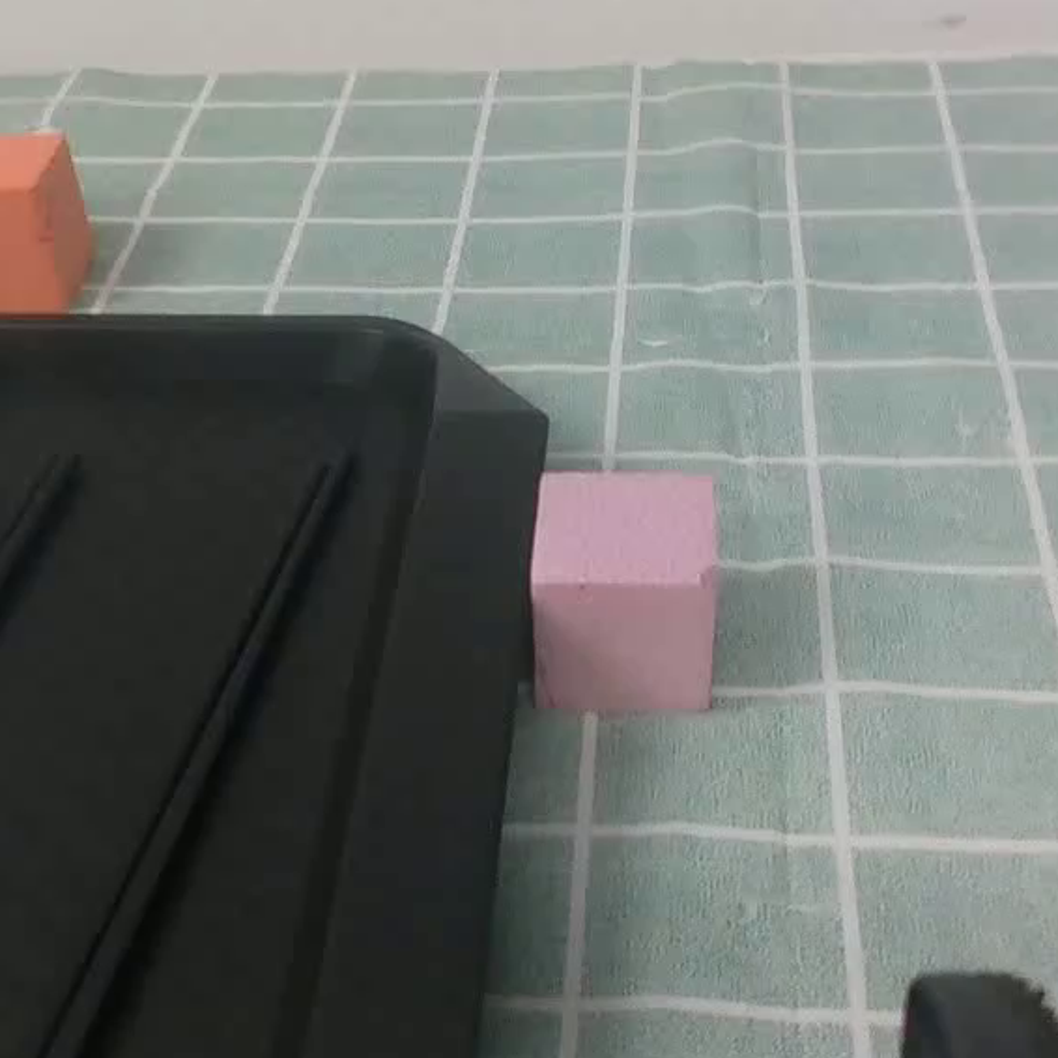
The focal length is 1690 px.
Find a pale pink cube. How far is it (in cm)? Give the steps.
Location: (623, 589)
Edge pixels: (624, 471), (624, 711)
Span in the image = 711 - 471 = 240 px
Physical span ~ 4.7 cm
Depth = focal length * physical span / span in the image = 1690 * 4.7 / 240 = 33.1 cm
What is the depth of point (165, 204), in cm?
50.3
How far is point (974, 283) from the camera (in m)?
0.44
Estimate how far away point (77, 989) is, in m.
0.28
